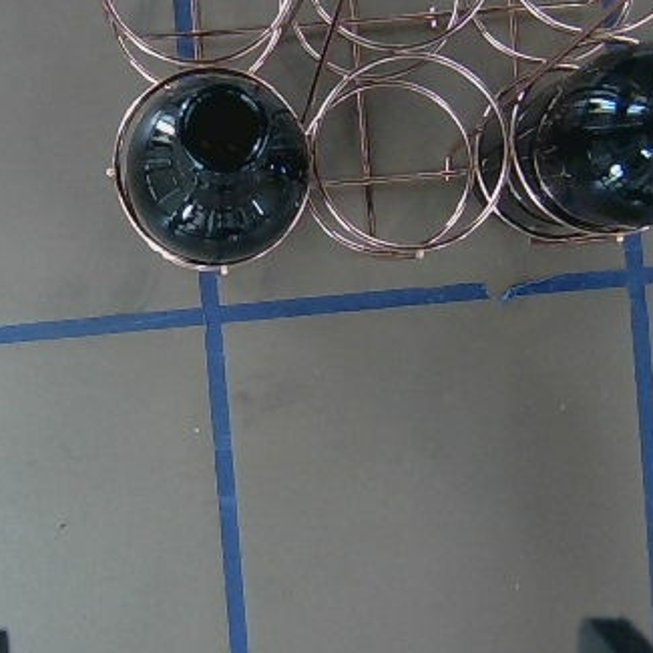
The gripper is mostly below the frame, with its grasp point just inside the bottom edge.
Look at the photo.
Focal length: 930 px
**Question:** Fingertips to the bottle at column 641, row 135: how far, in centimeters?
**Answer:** ~25.8 cm

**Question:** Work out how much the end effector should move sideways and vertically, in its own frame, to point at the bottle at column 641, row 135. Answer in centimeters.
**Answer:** right: 14.2 cm / up: 10.2 cm

